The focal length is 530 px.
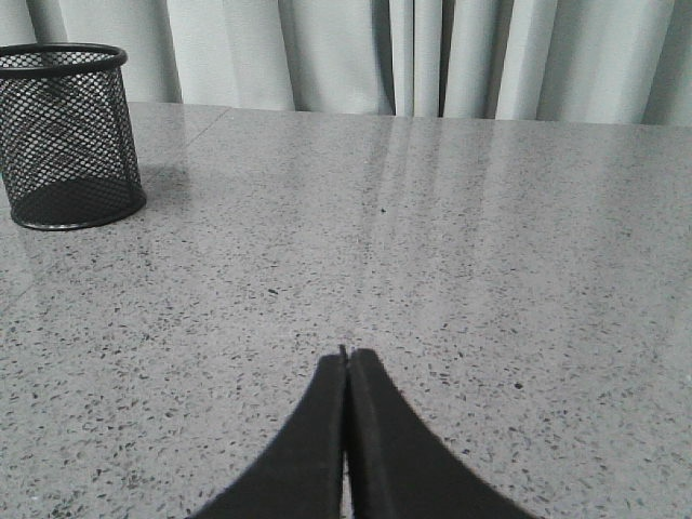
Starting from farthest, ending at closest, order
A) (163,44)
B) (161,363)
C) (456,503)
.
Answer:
(163,44) > (161,363) > (456,503)

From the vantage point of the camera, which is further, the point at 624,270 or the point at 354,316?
the point at 624,270

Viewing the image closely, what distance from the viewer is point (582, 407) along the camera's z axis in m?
0.21

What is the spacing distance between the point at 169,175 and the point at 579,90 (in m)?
0.45

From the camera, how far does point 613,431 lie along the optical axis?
0.650 ft

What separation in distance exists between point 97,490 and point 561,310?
0.701ft

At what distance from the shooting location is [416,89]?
1.981 ft

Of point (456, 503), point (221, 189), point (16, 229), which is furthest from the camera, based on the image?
point (221, 189)

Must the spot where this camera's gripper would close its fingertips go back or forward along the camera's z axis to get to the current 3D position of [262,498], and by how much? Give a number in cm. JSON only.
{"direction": "back", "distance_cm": 5.3}

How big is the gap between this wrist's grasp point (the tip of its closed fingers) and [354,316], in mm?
139

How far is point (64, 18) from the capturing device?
573 mm

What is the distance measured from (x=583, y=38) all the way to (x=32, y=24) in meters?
0.60

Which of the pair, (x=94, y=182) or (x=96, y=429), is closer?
(x=96, y=429)

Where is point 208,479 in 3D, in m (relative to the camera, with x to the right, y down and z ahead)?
(-0.047, 0.076, 0.176)

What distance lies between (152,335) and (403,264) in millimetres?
138

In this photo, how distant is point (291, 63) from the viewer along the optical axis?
1.992 ft

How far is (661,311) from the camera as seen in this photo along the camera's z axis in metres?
0.27

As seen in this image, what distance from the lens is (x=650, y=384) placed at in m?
0.22

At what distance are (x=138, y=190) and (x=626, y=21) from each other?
495 millimetres

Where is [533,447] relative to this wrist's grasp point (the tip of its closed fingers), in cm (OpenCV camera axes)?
(6.5, 3.9, 7.4)

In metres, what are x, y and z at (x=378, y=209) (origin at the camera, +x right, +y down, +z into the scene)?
(0.020, -0.027, 0.369)

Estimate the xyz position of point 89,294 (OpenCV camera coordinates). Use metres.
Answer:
(-0.131, 0.023, 0.268)

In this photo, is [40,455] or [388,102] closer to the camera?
[40,455]

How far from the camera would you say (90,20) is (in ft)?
1.89

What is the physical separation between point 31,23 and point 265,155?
0.35 m

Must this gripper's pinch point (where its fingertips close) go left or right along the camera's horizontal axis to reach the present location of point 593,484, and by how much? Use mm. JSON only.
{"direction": "right", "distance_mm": 80}

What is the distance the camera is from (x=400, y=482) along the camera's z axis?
0.07 m
